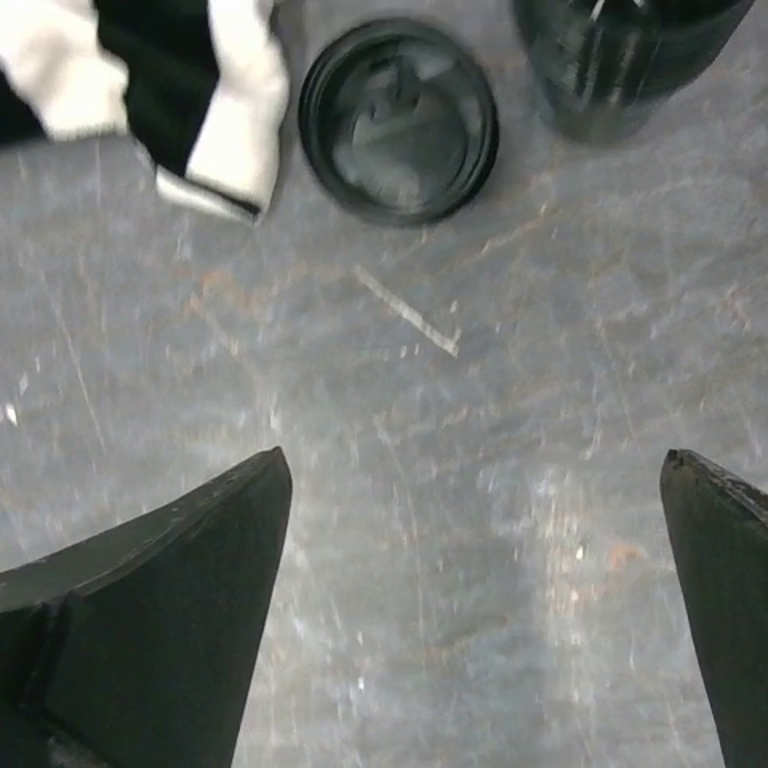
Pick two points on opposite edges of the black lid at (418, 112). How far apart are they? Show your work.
Real size: about 9.1 cm
Edges: (313, 165), (486, 79)
Size in pixels = sqrt((486 - 313)^2 + (165 - 79)^2) = 193 px
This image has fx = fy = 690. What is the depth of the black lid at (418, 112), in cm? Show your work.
Depth = focal length * real size / size in pixels = 690 * 9.1 / 193 = 32.5 cm
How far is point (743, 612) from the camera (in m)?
0.105
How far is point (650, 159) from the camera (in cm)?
35.7
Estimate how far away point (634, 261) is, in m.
0.358
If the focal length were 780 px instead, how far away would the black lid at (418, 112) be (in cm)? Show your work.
Depth = focal length * real size / size in pixels = 780 * 9.1 / 193 = 36.8 cm
